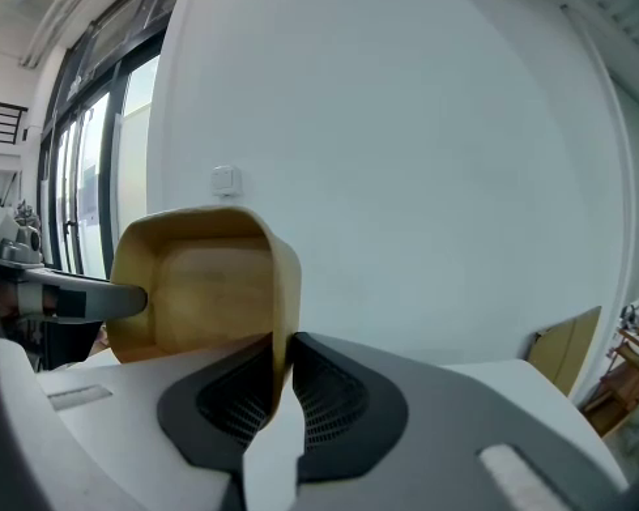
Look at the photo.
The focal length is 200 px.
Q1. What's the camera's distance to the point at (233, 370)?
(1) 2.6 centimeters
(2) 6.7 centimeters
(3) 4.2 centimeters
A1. 2

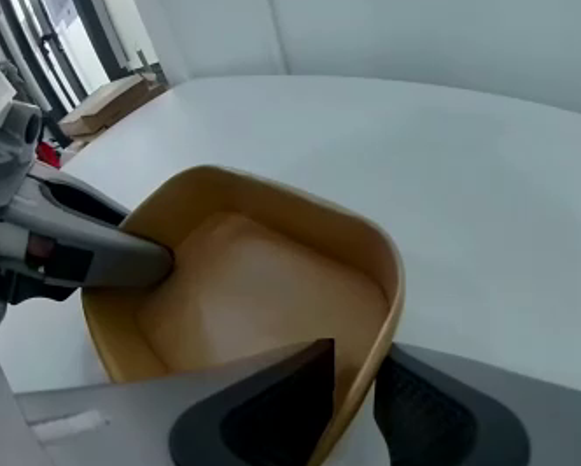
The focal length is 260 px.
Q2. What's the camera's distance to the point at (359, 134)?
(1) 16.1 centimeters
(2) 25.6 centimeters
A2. 2

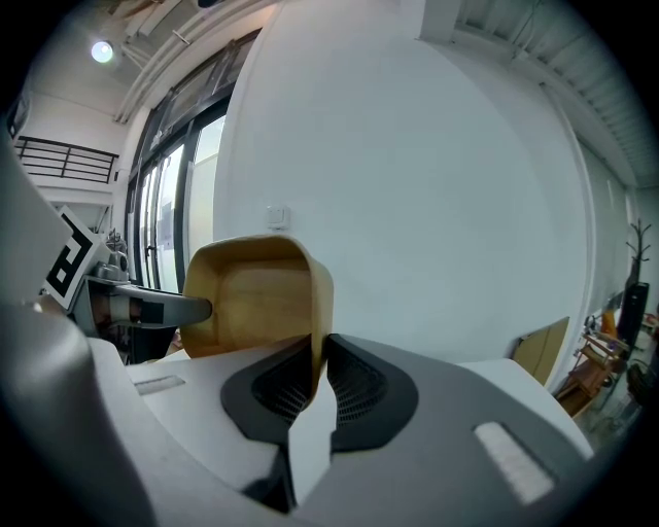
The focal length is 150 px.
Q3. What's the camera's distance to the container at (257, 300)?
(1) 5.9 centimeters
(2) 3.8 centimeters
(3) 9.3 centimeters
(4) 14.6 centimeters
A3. 4

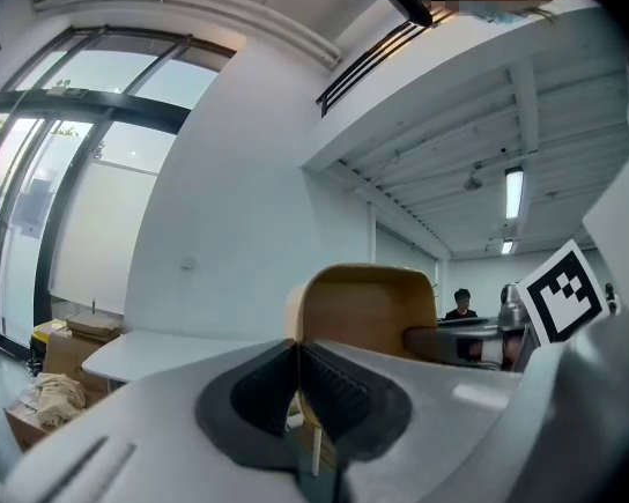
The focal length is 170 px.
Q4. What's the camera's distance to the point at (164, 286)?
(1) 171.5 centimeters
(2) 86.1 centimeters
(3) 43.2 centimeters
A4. 2

